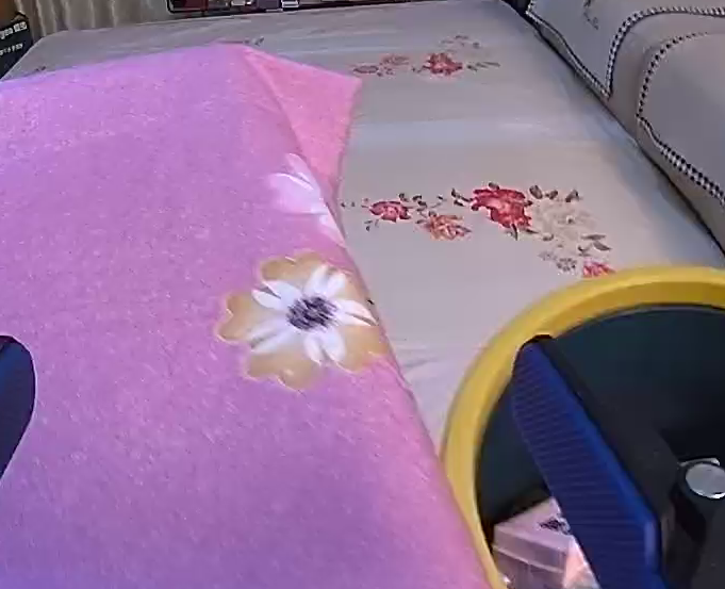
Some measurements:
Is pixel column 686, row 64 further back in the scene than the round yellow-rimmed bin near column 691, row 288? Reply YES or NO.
YES
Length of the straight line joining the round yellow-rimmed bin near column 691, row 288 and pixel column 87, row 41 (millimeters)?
That's roughly 2382 millimeters.
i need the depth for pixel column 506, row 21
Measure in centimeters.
Around 200.1 centimeters.
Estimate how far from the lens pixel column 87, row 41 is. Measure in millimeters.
Roughly 2151 millimeters from the viewpoint.
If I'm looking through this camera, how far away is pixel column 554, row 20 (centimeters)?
Around 164.6 centimeters.
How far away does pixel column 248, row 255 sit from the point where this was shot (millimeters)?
It's 264 millimeters away.
